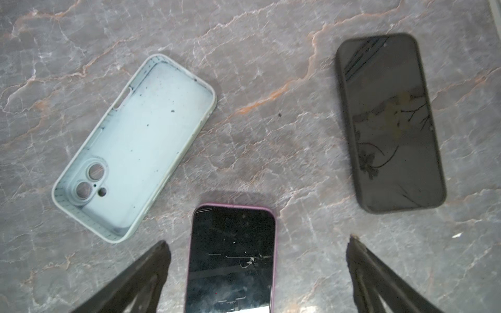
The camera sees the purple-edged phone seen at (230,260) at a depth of 14.6 cm.
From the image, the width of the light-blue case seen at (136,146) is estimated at 7.8 cm.
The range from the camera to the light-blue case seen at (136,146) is 16.0 cm.
